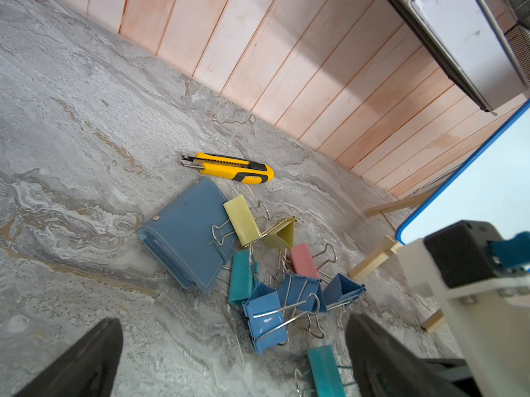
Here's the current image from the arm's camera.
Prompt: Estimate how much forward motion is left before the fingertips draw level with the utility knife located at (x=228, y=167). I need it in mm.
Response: about 232 mm

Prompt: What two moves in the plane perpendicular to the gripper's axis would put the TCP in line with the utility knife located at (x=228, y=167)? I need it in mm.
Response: left: 7 mm and down: 33 mm

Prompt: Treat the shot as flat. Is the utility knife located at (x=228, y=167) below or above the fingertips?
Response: above

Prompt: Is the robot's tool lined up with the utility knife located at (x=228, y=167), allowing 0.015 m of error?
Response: no

